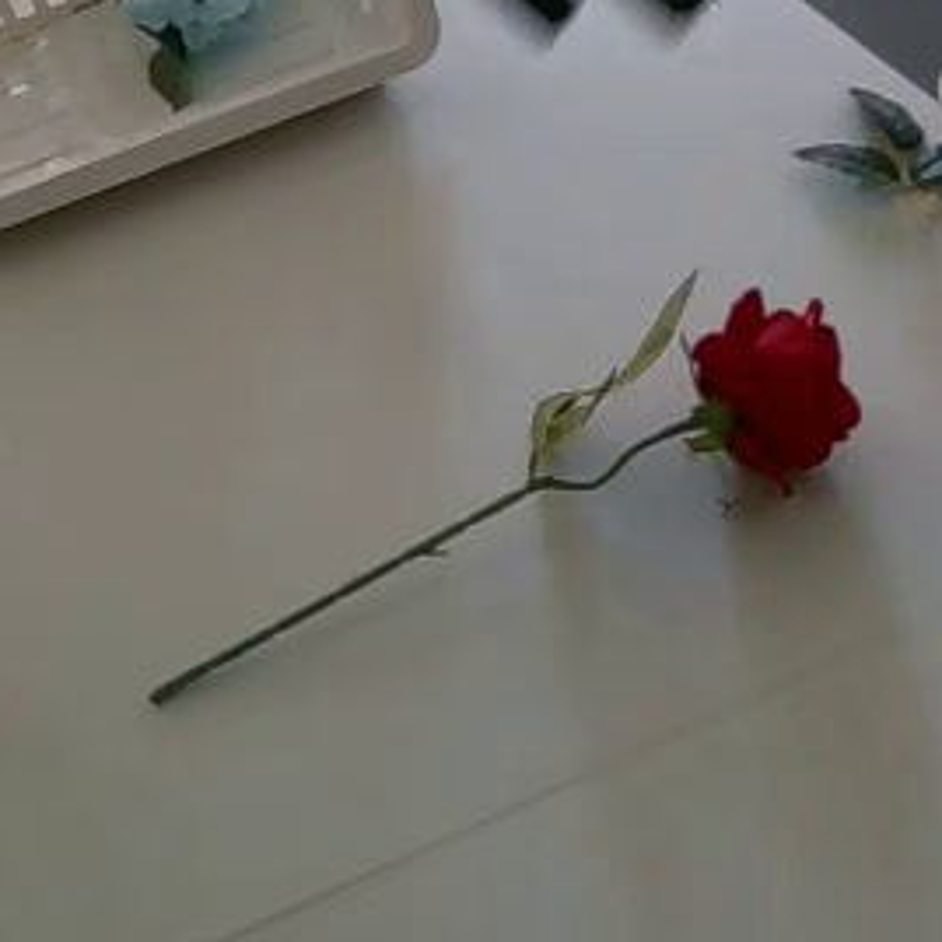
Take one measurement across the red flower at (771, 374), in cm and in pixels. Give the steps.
Real size ~ 8.2 cm
Edge pixels: (736, 303), (816, 463)
Apparent size = sqrt((816 - 736)**2 + (463 - 303)**2) = 179 px
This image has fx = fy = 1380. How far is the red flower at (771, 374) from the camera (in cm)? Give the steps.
Distance from the camera = focal length * real size / apparent size = 1380 * 8.2 / 179 = 63.2 cm
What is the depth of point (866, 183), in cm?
76.4
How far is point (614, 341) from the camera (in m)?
0.709
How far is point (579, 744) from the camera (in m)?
0.554
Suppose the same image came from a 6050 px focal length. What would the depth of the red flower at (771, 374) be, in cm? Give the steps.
Distance from the camera = focal length * real size / apparent size = 6050 * 8.2 / 179 = 277.2 cm
